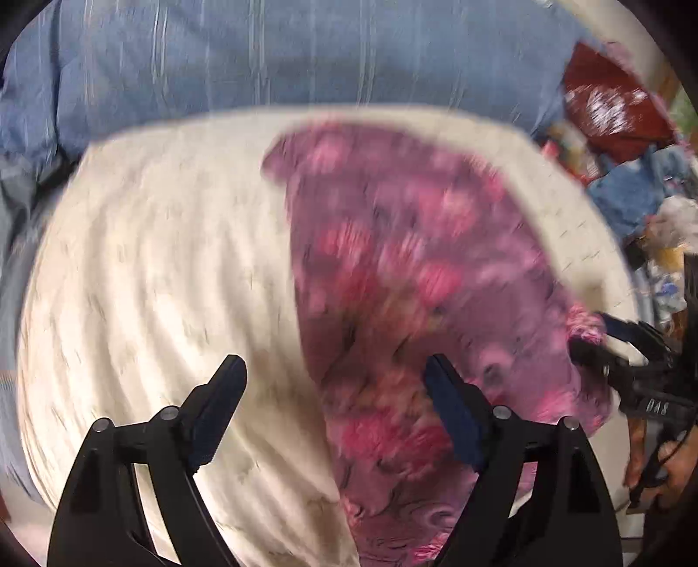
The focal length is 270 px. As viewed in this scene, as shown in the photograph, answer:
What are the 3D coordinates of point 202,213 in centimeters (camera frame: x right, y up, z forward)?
(-10.6, 5.7, 18.2)

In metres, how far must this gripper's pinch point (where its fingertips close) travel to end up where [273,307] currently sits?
0.051

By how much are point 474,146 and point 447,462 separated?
372 millimetres

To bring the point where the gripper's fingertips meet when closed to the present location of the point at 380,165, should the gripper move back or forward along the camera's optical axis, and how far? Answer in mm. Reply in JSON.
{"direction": "forward", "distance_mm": 40}

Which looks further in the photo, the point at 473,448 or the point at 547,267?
the point at 547,267

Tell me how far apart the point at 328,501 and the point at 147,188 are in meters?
0.286

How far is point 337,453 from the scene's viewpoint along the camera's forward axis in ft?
0.329

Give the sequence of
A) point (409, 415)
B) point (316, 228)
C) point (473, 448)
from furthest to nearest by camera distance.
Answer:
point (316, 228)
point (409, 415)
point (473, 448)

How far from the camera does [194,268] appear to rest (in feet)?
0.517

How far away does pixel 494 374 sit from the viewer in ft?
0.369

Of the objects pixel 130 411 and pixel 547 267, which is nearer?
pixel 130 411

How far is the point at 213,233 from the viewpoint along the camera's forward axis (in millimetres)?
173

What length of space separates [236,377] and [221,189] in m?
0.164

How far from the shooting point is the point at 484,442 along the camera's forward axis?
61 millimetres

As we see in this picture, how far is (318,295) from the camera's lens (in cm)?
12.3

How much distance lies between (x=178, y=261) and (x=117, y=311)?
0.191 ft

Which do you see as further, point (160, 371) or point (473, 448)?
point (160, 371)

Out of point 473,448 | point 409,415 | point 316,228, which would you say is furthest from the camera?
point 316,228

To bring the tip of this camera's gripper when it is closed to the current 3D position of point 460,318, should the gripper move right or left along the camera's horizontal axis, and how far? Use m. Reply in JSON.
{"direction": "right", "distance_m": 0.062}

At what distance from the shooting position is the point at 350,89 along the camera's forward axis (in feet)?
0.997

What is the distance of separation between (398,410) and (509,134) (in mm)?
500

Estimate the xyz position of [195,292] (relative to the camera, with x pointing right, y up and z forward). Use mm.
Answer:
(-90, -3, 150)

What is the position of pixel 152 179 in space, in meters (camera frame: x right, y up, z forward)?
(-0.182, 0.104, 0.199)

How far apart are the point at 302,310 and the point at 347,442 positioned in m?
0.063

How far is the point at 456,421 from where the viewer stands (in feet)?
0.255

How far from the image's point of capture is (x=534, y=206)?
0.833 feet

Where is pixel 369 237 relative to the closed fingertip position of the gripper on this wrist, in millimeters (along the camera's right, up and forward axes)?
(15, 61, 7)
